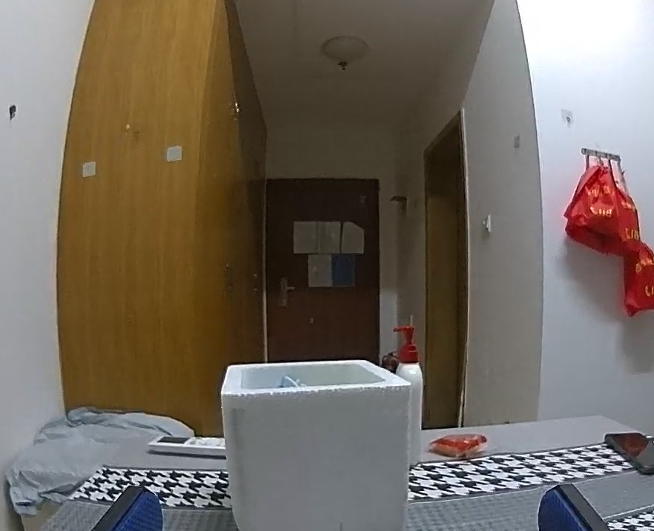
(1) Can you tell me which is farther away, point x=10, y=140 or point x=642, y=50?
Solution: point x=642, y=50
(2) Which sits closer to the camera, point x=86, y=127 or point x=363, y=342, in this frame?
Solution: point x=86, y=127
(3) Range to point x=637, y=37? (Unit: m) Digits only.
Solution: 1.68
